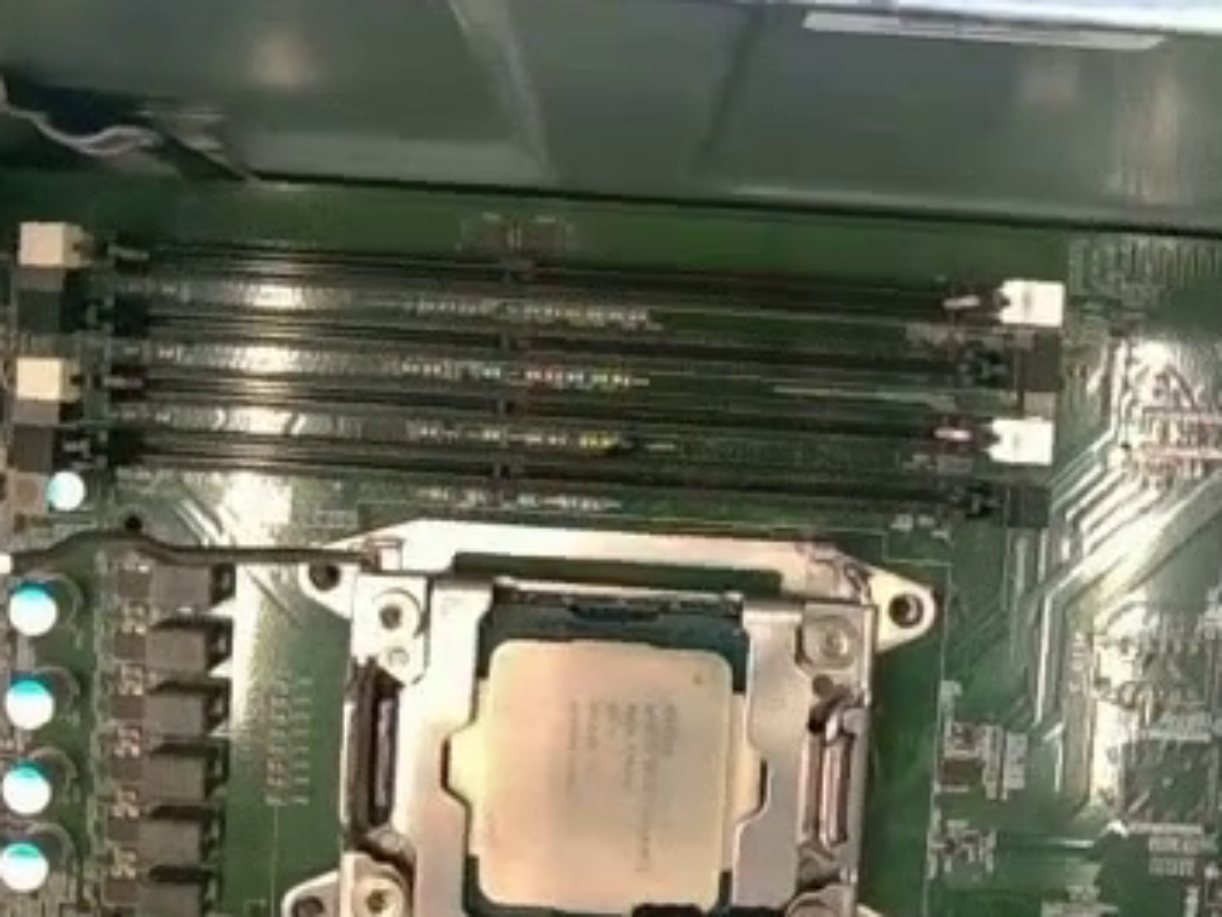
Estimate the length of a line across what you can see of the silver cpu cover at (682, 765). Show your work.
Actual size ≈ 8.3 cm
Edge pixels: (345, 745), (865, 776)
Apparent size = √((865 − 345)² + (776 − 745)²) = 521 px
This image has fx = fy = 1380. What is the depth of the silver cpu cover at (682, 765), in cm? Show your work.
Distance from the camera = focal length × actual size ÷ apparent size = 1380 × 8.3 ÷ 521 = 22.0 cm
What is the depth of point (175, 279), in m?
0.219
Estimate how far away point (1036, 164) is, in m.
0.174
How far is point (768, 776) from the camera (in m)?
0.217
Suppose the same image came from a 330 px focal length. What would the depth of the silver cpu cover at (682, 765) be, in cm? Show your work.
Distance from the camera = focal length × actual size ÷ apparent size = 330 × 8.3 ÷ 521 = 5.3 cm
